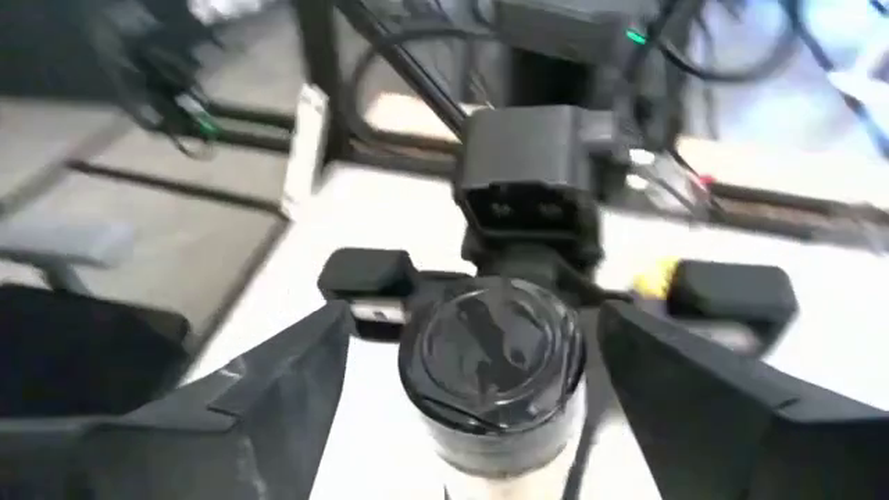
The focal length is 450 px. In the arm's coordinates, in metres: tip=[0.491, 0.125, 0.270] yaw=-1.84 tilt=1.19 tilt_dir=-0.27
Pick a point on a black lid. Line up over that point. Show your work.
Black lid: pixel (489, 347)
Going straight down, the gripper lands at: (483, 352)
Offset right in the image ~ 0.002 m
Offset up in the image ~ 0.001 m
Image right, in the arm's axes = (cos(yaw), sin(yaw)) = (cos(-1.84), sin(-1.84)) = (-0.266, -0.964)
Image up, in the arm's axes = (-sin(yaw), cos(yaw)) = (0.964, -0.266)
Move = offset right * image right + offset up * image up = 0.002 * (-0.266, -0.964) + 0.001 * (0.964, -0.266) = (0.000, -0.002) m
Goal = tip + move = (0.491, 0.125) + (0.000, -0.002) = (0.491, 0.123) m
Length of the move = sqrt(0.000**2 + (-0.002)**2) = 0.002 m
Lined up to begin with (within 0.02 m)? 0.002 < 0.02, so yes
